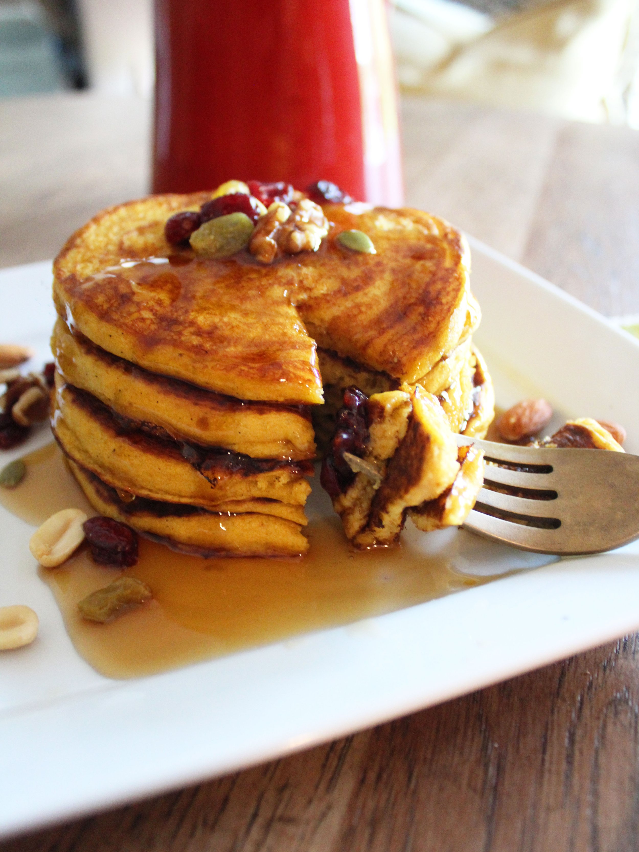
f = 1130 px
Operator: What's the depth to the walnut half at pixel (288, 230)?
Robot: 269mm
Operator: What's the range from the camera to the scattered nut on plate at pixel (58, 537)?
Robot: 256mm
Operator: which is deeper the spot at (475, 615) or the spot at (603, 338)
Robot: The spot at (603, 338)
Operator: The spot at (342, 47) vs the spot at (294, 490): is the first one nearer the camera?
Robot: Nope
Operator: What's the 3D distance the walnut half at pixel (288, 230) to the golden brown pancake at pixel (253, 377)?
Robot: 50mm
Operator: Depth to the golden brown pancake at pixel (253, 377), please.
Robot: 235mm
